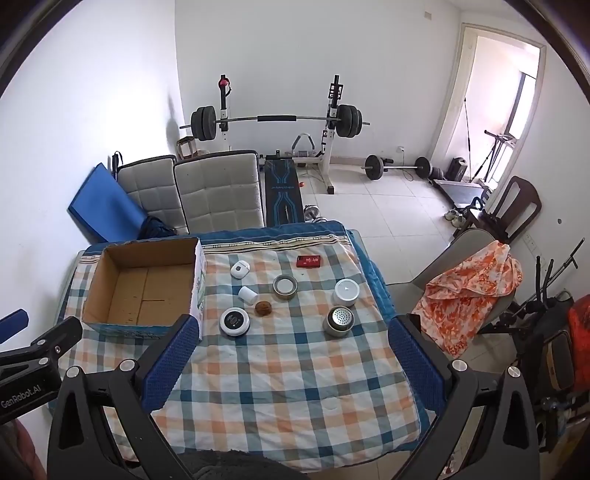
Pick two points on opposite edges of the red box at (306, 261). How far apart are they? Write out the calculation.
Physical size ≈ 7.4 cm
Edges: (296, 261), (320, 261)
Size in pixels = 320 - 296 = 24 px
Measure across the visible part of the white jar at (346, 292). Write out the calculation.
Physical size ≈ 7.5 cm
Edges: (333, 289), (359, 295)
Size in pixels = √((359 - 333)² + (295 - 289)²) = 27 px
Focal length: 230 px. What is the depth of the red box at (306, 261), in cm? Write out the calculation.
Distance from the camera = focal length · physical size / size in pixels = 230 · 7.4 / 24 = 70.9 cm
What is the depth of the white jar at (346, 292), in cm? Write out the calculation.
Distance from the camera = focal length · physical size / size in pixels = 230 · 7.5 / 27 = 63.9 cm
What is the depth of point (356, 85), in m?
1.830
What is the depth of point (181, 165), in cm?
91.7
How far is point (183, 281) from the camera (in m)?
0.615
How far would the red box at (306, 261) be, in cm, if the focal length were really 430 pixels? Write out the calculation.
Distance from the camera = focal length · physical size / size in pixels = 430 · 7.4 / 24 = 132.6 cm
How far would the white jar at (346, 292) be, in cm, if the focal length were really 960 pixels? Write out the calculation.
Distance from the camera = focal length · physical size / size in pixels = 960 · 7.5 / 27 = 266.7 cm
